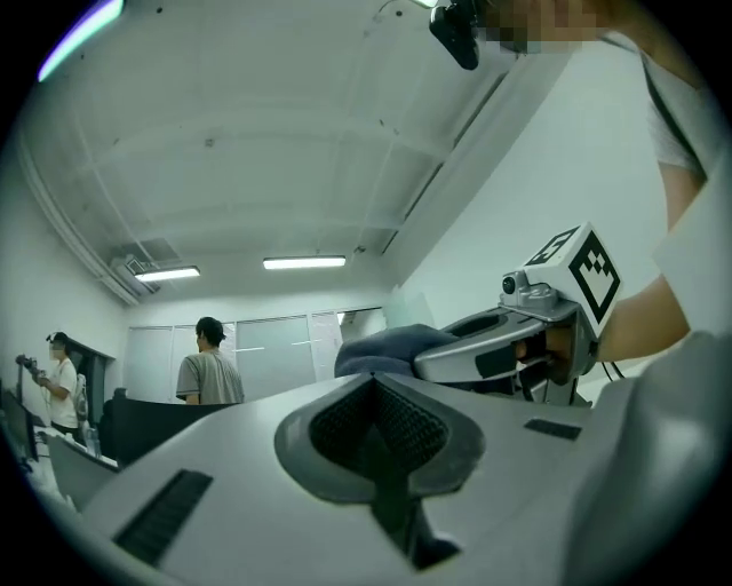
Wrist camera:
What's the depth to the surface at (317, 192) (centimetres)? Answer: About 229.7 centimetres
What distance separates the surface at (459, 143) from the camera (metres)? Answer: About 1.675 metres
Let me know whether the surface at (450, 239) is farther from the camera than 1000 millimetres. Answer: Yes
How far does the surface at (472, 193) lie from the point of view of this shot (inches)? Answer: About 72.1 inches
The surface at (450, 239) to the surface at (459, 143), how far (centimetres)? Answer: About 130.4 centimetres
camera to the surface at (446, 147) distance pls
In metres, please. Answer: About 1.811 metres
